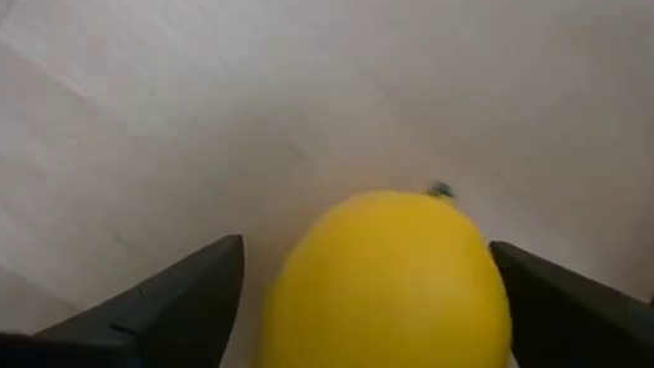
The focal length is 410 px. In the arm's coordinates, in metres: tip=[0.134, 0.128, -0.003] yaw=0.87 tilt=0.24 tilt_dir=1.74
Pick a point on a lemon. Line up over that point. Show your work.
Lemon: pixel (386, 301)
Where the gripper would land: (370, 253)
Error right in the image ~ -0.007 m (measured parallel to the ground, though from here the point appears right of the landing spot)
Error up in the image ~ 0.003 m
Image right, in the arm's axes = (cos(yaw), sin(yaw)) = (cos(0.87), sin(0.87)) = (0.645, 0.764)
Image up, in the arm's axes = (-sin(yaw), cos(yaw)) = (-0.764, 0.645)
Move = error right * image right + error up * image up = -0.007 * (0.645, 0.764) + 0.003 * (-0.764, 0.645) = (-0.007, -0.003) m
Goal = tip + move = (0.134, 0.128) + (-0.007, -0.003) = (0.127, 0.125) m
Distance to move = sqrt((-0.007)**2 + (-0.003)**2) = 0.008 m
Already lined up (within 0.02 m)? 0.008 < 0.02, so yes
